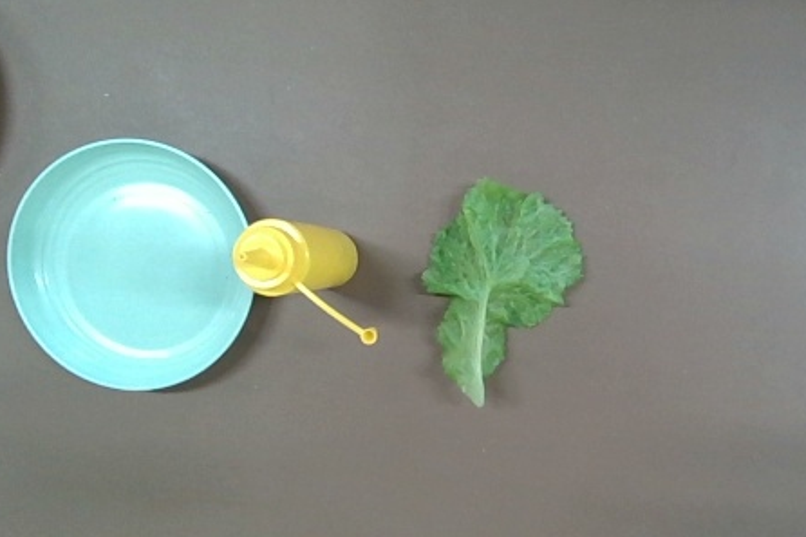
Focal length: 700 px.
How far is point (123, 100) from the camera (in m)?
0.564
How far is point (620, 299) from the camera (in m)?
0.571
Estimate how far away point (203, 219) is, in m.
0.562
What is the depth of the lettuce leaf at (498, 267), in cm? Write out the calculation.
Physical span ≈ 14.1 cm
Edges: (439, 343), (549, 204)
Apparent span = sqrt((549 - 439)^2 + (343 - 204)^2) = 177 px
Depth = focal length * physical span / apparent span = 700 * 14.1 / 177 = 55.8 cm
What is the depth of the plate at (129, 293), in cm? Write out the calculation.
Physical span ≈ 20.0 cm
Edges: (116, 139), (140, 389)
Apparent span = sqrt((140 - 116)^2 + (389 - 139)^2) = 251 px
Depth = focal length * physical span / apparent span = 700 * 20.0 / 251 = 55.8 cm
